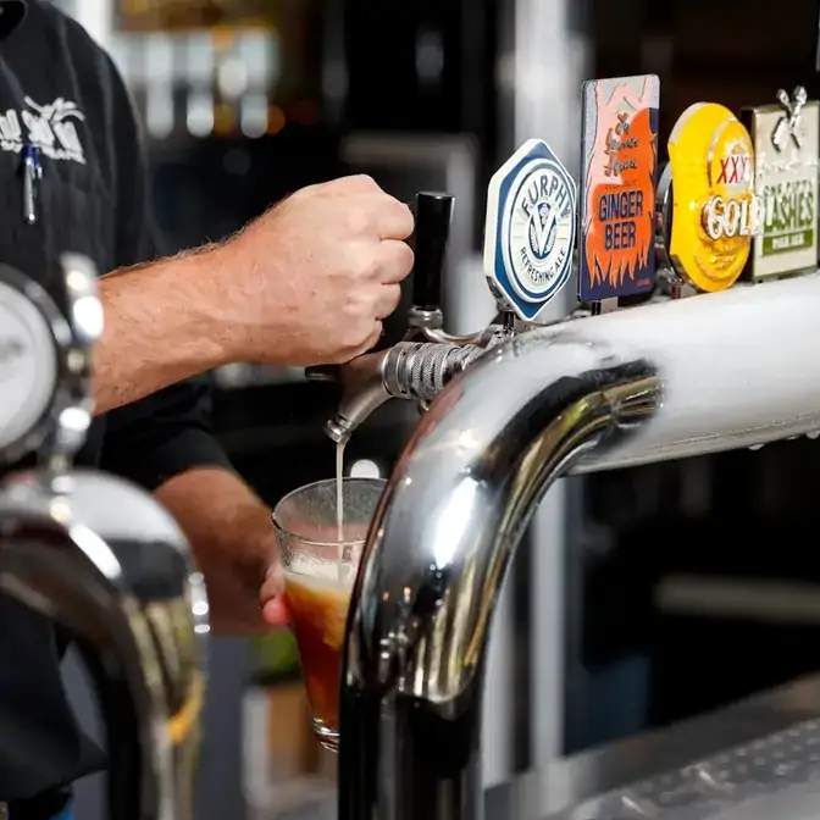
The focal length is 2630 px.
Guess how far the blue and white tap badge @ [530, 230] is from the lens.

149.0 centimetres.

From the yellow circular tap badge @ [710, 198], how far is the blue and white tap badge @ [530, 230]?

15.9 centimetres.

